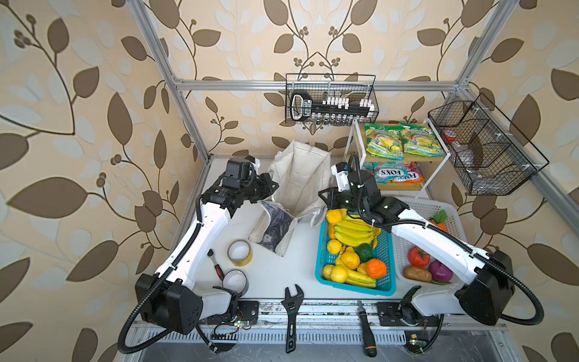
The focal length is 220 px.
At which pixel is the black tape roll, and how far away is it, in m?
(239, 295), 0.795 m
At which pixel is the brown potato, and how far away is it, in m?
(415, 272), 0.787 m
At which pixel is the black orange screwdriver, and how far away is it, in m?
(370, 341), 0.687 m
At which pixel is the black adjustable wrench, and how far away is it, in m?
(290, 302), 0.768 m
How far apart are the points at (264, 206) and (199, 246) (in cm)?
27.3
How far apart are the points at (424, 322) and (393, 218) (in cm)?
47.0
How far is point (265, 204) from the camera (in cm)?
70.7
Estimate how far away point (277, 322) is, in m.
0.744
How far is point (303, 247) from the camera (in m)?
0.901
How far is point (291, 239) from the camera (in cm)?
92.0
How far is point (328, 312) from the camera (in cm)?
76.4
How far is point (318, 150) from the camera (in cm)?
83.7
